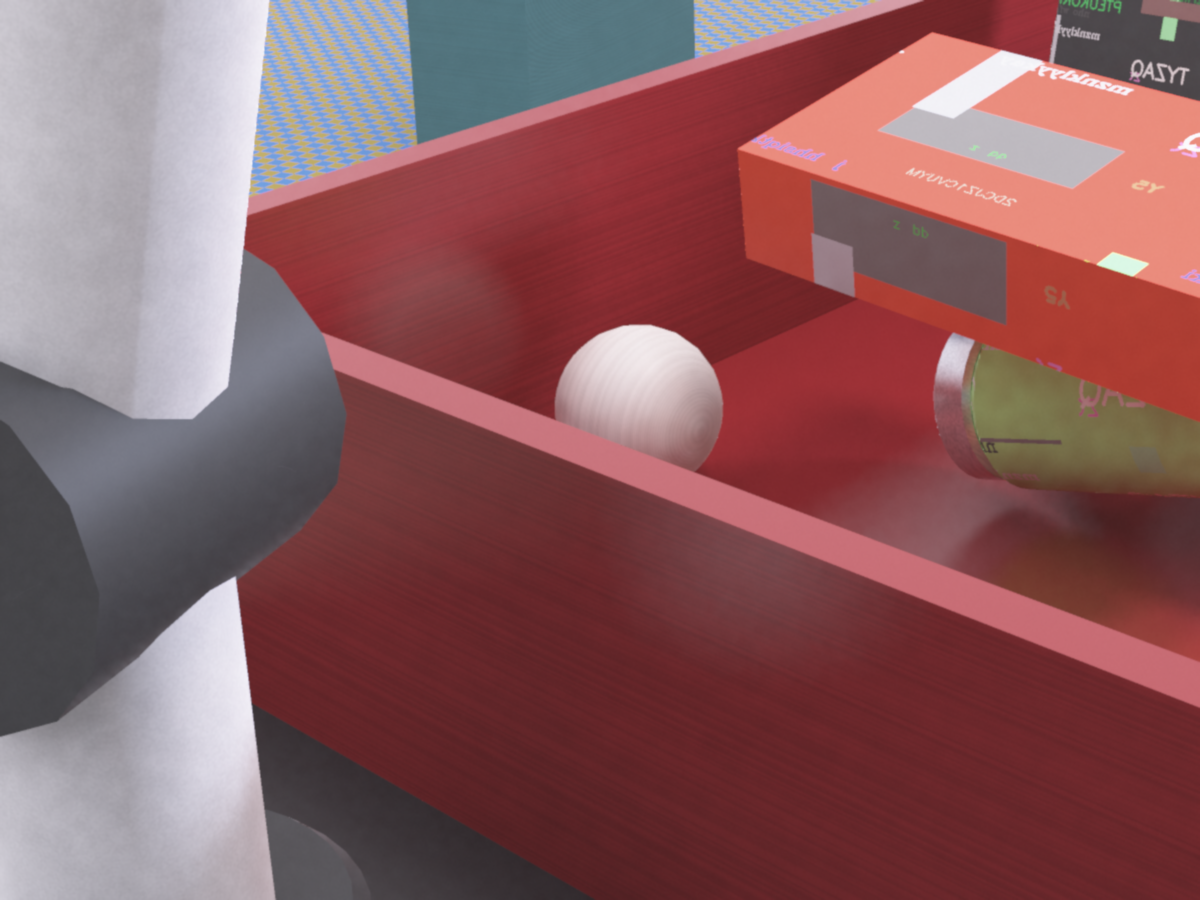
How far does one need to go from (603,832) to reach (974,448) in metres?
0.226

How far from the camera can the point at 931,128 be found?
0.652m

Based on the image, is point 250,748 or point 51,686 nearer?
point 51,686

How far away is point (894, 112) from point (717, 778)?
26.1 centimetres

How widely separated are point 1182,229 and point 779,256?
0.130 meters

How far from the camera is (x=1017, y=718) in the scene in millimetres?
413

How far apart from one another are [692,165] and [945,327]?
191 mm

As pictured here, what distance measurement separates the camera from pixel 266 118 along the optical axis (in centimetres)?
343.0

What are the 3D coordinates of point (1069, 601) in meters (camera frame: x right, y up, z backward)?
(0.143, -0.046, -0.655)

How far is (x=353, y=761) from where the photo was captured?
595 mm

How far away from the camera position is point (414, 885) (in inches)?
21.34

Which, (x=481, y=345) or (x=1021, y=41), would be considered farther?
(x=1021, y=41)

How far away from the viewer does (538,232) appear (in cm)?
74.4

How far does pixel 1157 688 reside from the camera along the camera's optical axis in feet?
1.273

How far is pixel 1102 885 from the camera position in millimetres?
412

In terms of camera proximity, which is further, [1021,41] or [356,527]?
[1021,41]

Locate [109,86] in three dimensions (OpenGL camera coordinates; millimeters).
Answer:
(-82, 61, -359)

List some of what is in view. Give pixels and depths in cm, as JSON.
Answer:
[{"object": "ball", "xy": [644, 394], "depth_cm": 70.0}]
